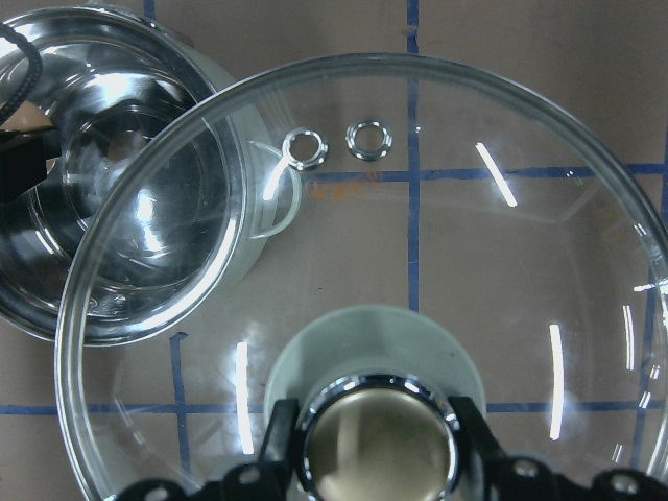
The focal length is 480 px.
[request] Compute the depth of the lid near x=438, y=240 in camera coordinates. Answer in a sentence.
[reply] The estimated depth of the lid near x=438, y=240 from the camera is 18.4 inches.
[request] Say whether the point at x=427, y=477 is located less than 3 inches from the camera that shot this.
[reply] No.
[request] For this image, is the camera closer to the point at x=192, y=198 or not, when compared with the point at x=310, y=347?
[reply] No.
